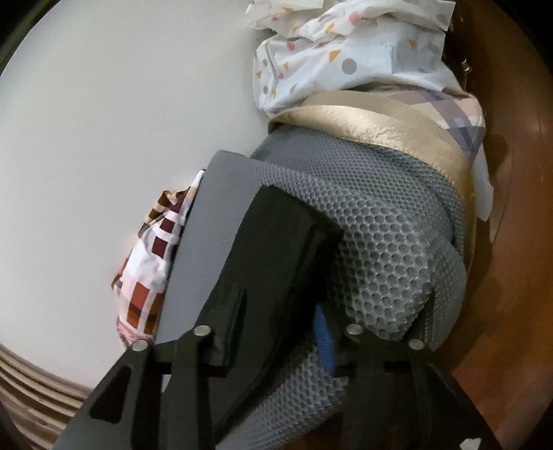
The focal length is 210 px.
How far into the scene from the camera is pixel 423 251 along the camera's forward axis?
8.2 cm

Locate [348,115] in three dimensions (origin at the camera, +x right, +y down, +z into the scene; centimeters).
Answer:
(8.3, -13.7, 20.7)

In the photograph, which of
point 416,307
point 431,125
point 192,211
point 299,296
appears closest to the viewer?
point 416,307

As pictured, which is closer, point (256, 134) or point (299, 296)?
point (299, 296)

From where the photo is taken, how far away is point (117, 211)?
569 millimetres

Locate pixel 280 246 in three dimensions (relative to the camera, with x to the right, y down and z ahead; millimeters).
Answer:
(3, 8, 136)

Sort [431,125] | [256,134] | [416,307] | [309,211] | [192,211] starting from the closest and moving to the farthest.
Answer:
1. [416,307]
2. [309,211]
3. [431,125]
4. [192,211]
5. [256,134]

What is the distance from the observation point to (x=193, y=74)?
49.3 cm

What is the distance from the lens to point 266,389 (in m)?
0.108

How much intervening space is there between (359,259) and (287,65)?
1.604ft

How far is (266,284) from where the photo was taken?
0.133 metres

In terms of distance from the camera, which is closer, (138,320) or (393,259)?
(393,259)

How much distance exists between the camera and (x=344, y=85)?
0.905 feet

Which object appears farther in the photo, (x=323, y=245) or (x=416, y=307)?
(x=323, y=245)

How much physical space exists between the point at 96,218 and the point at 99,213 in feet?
0.082

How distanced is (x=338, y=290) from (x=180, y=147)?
652 millimetres

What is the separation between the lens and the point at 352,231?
117 millimetres

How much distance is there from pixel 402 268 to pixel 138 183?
2.359ft

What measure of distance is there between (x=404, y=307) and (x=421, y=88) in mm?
298

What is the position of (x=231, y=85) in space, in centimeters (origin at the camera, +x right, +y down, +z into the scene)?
(-14.3, -47.9, 55.4)

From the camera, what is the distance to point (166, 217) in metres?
0.541

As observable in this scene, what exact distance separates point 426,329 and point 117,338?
1.166m

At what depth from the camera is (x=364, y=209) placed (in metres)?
0.116
